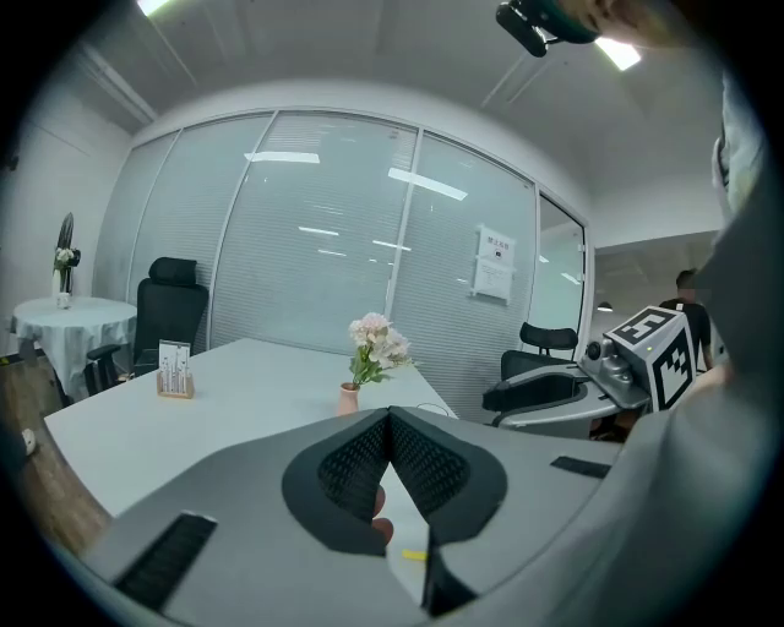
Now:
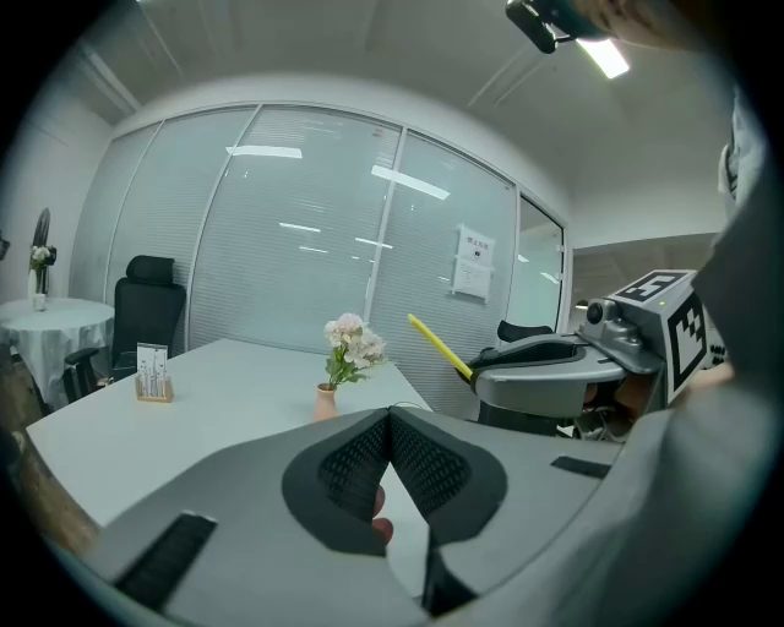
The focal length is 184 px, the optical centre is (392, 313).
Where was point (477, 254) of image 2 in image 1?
[497, 254]
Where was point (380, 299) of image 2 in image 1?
[400, 301]
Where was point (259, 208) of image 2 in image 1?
[280, 212]
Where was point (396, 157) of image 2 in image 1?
[413, 159]
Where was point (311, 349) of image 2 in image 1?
[332, 350]
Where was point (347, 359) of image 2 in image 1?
[372, 358]
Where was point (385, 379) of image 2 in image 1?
[407, 379]
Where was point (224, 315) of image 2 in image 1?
[246, 316]
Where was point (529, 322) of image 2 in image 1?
[552, 324]
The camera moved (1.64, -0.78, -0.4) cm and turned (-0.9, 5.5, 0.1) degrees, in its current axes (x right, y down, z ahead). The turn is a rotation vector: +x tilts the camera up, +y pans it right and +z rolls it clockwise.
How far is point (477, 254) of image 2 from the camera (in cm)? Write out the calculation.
Match in image 1: (497, 254)
Lens distortion: too large to triangulate
Depth by eye ≈ 126.7 cm
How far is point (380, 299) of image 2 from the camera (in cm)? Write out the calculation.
Match in image 1: (400, 301)
Lens distortion: small
Corrected for the turn = (400, 301) rotated by (0.9, -5.5, -0.1) degrees = (382, 298)
Disparity in x = 382 − 380 = 2 px, too small to triangulate
Depth by eye ≈ 110.4 cm
